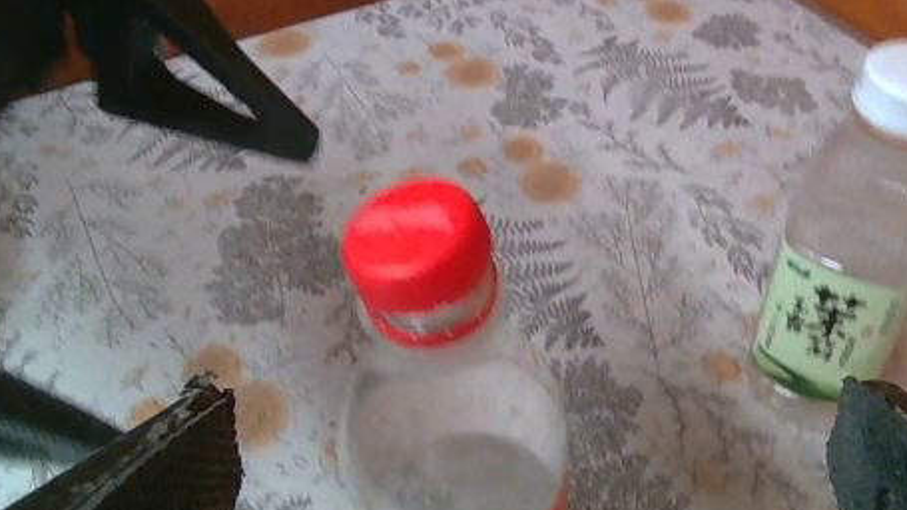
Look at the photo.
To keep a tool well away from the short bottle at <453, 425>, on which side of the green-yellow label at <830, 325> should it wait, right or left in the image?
right
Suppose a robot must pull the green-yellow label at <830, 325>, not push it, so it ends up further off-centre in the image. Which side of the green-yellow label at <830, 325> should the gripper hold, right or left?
right
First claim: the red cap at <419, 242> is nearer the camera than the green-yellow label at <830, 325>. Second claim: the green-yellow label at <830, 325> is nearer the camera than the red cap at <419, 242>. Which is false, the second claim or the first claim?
the second claim
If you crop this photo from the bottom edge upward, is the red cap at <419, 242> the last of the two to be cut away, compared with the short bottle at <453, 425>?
yes
